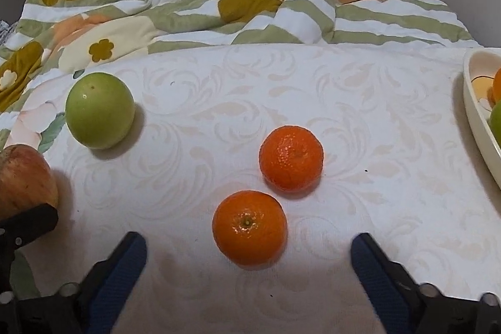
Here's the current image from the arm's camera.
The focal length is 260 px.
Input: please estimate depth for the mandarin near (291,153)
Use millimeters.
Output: 129 mm
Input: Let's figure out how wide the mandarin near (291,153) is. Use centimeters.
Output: 3.4 cm
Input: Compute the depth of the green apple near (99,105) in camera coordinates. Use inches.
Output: 5.6 in
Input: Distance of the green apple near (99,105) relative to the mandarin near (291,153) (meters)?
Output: 0.123 m
